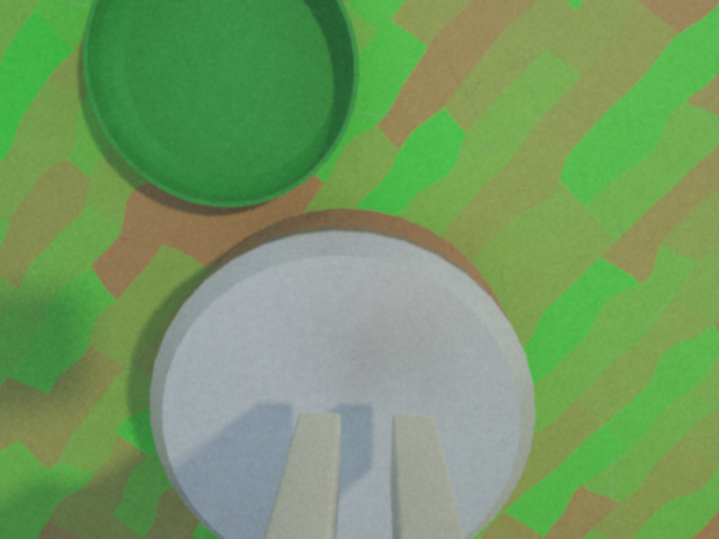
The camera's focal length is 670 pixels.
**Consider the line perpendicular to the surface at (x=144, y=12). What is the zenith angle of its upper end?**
0 deg.

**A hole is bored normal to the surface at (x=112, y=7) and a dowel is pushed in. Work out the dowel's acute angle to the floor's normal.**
67 deg.

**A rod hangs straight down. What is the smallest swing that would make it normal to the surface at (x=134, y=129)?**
53 deg.

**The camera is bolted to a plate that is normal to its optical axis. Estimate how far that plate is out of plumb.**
74 deg.

